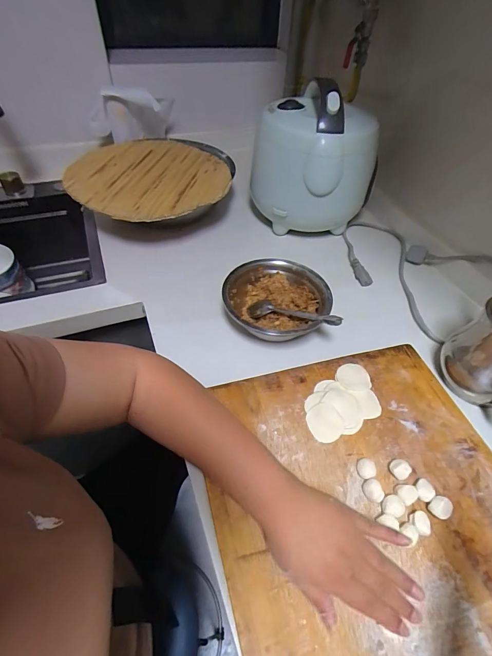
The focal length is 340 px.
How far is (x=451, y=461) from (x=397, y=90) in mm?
861

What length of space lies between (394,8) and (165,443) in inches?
33.98

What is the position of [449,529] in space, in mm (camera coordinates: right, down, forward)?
(220, 217, 362)

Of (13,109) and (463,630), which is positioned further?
(13,109)

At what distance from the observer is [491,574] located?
0.339m

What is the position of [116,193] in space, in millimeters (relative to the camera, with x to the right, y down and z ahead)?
(-242, -252, 630)

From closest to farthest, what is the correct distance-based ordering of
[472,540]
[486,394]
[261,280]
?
[472,540] < [486,394] < [261,280]

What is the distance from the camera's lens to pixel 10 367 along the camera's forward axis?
247mm

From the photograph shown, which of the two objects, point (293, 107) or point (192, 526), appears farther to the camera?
point (192, 526)

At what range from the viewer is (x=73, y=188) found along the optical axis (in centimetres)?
64.3

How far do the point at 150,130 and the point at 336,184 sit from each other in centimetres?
55.0

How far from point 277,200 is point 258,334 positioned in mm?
306

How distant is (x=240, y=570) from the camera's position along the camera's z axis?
333 mm

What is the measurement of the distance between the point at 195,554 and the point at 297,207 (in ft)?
3.337

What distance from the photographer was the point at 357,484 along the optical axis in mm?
391

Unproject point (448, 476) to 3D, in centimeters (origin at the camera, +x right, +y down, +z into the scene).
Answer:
(24.2, 17.7, 40.2)

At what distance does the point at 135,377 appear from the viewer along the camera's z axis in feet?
1.116

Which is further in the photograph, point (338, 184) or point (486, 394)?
point (338, 184)

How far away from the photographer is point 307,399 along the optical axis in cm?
45.8

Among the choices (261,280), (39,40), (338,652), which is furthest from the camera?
(39,40)

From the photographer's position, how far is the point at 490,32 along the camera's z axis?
74.4cm

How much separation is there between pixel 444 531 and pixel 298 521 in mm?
177

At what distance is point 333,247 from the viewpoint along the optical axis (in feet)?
2.431
